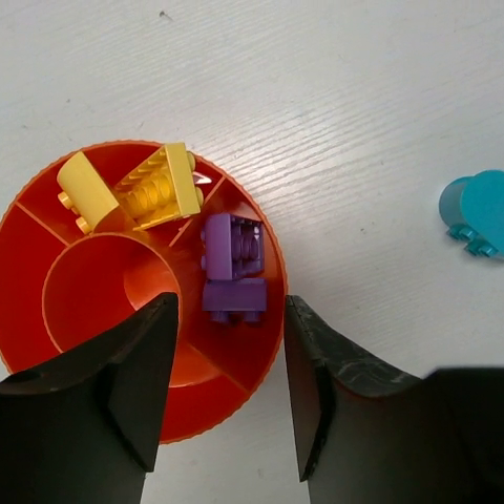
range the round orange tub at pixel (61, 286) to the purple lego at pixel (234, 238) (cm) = 8.2
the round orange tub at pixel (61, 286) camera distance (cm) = 18.3
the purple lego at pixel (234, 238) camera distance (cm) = 20.2
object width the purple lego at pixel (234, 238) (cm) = 3.0
